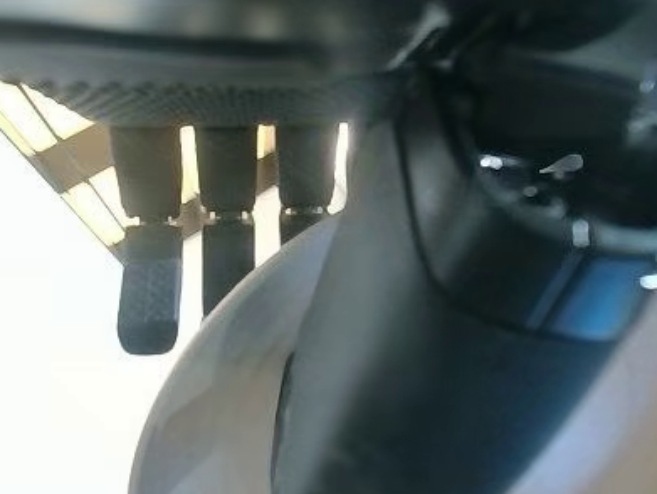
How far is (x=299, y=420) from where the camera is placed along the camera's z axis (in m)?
0.09

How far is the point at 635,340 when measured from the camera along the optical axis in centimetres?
14.7

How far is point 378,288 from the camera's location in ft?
0.22

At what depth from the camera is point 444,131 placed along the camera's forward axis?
0.186ft

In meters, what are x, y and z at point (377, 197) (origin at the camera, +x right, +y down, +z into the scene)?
(0.006, -0.006, 0.064)

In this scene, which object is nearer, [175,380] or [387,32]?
[387,32]

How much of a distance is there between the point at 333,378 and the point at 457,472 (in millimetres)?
23

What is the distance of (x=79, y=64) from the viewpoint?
5.9 cm

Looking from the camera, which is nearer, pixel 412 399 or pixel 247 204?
pixel 412 399

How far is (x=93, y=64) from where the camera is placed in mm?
59

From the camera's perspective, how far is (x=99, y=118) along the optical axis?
0.252ft

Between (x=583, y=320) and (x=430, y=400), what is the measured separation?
0.071ft

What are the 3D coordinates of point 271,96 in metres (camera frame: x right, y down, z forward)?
(-0.008, -0.020, 0.067)

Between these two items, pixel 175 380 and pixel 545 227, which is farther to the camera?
pixel 175 380

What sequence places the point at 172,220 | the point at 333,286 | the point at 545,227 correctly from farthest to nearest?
the point at 172,220, the point at 333,286, the point at 545,227

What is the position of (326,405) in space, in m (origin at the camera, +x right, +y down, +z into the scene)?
(-0.001, 0.025, 0.081)

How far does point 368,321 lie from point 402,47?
3.4cm

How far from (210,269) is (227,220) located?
0.02 metres

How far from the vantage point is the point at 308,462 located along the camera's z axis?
90mm

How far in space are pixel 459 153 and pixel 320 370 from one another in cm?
4.1

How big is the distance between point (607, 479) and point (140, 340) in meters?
0.15

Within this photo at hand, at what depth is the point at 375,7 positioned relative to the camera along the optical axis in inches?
2.11

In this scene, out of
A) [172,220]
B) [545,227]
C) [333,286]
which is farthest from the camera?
[172,220]
